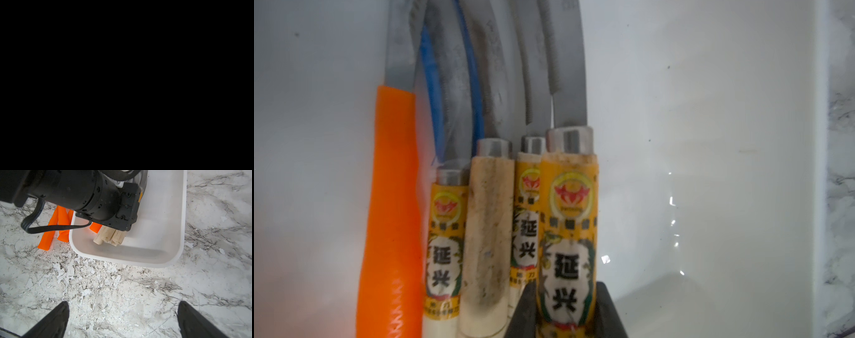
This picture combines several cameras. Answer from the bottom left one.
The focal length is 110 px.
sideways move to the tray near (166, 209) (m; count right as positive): 0.122
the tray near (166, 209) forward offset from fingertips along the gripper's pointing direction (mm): 254
